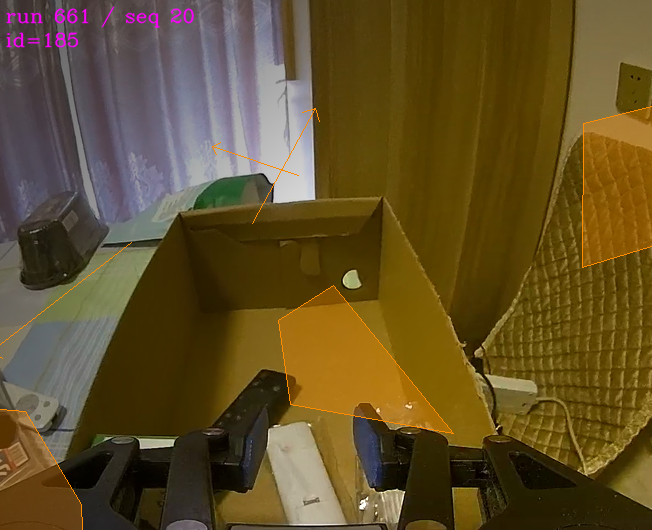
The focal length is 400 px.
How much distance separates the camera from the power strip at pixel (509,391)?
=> 0.671 m.
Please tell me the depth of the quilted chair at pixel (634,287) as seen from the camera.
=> 0.472 m.
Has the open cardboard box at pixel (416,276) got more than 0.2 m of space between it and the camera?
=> Yes.
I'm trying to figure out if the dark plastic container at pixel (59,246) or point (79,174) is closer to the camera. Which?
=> The dark plastic container at pixel (59,246).
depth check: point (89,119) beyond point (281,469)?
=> Yes.
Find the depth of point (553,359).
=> 0.645 m.
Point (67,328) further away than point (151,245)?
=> No.
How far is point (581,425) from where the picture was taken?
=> 0.539 m.
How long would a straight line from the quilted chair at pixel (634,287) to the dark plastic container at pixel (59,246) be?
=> 0.848 m.
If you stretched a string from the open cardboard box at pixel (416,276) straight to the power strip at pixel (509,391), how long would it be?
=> 0.509 m.
